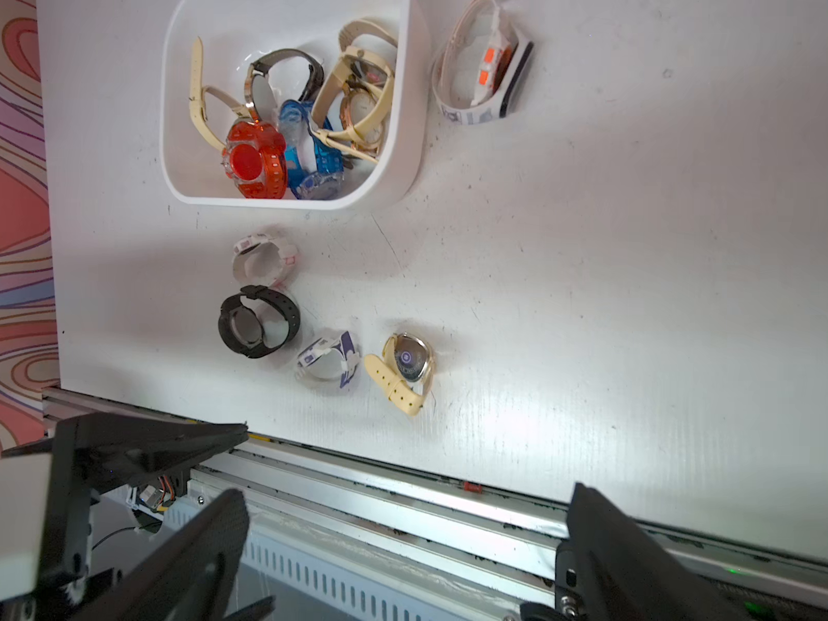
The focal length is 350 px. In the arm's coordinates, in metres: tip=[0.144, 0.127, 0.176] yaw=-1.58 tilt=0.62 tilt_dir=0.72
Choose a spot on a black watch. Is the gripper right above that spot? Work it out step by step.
Black watch: pixel (257, 325)
Going straight down, the gripper lands at: (521, 383)
Error right in the picture ≈ -0.257 m
Error up in the picture ≈ 0.031 m
Picture right, in the arm's axes = (cos(yaw), sin(yaw)) = (cos(-1.58), sin(-1.58)) = (-0.009, -1.000)
Picture up, in the arm's axes = (-sin(yaw), cos(yaw)) = (1.000, -0.009)
Move = error right × picture right + error up × picture up = -0.257 × (-0.009, -1.000) + 0.031 × (1.000, -0.009) = (0.033, 0.257) m
New position = tip + move = (0.144, 0.127) + (0.033, 0.257) = (0.177, 0.384) m
Distance to move = √(0.033² + 0.257²) = 0.259 m
Lined up (within 0.02 m)? 0.259 ≥ 0.02, so no
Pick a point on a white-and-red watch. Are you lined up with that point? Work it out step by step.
White-and-red watch: pixel (265, 259)
Going straight down, the gripper lands at: (521, 383)
Error right in the picture ≈ -0.252 m
Error up in the picture ≈ 0.093 m
Picture right, in the arm's axes = (cos(yaw), sin(yaw)) = (cos(-1.58), sin(-1.58)) = (-0.009, -1.000)
Picture up, in the arm's axes = (-sin(yaw), cos(yaw)) = (1.000, -0.009)
Move = error right × picture right + error up × picture up = -0.252 × (-0.009, -1.000) + 0.093 × (1.000, -0.009) = (0.095, 0.251) m
New position = tip + move = (0.144, 0.127) + (0.095, 0.251) = (0.239, 0.378) m
Distance to move = √(0.095² + 0.251²) = 0.268 m
Lined up (within 0.02 m)? 0.268 ≥ 0.02, so no
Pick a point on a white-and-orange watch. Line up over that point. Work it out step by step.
White-and-orange watch: pixel (481, 80)
Going straight down, the gripper lands at: (521, 383)
Error right in the picture ≈ -0.025 m
Error up in the picture ≈ 0.192 m
Picture right, in the arm's axes = (cos(yaw), sin(yaw)) = (cos(-1.58), sin(-1.58)) = (-0.009, -1.000)
Picture up, in the arm's axes = (-sin(yaw), cos(yaw)) = (1.000, -0.009)
Move = error right × picture right + error up × picture up = -0.025 × (-0.009, -1.000) + 0.192 × (1.000, -0.009) = (0.192, 0.023) m
New position = tip + move = (0.144, 0.127) + (0.192, 0.023) = (0.336, 0.150) m
Distance to move = √(0.192² + 0.023²) = 0.193 m
Lined up before moving (within 0.02 m)? 0.193 ≥ 0.02, so no
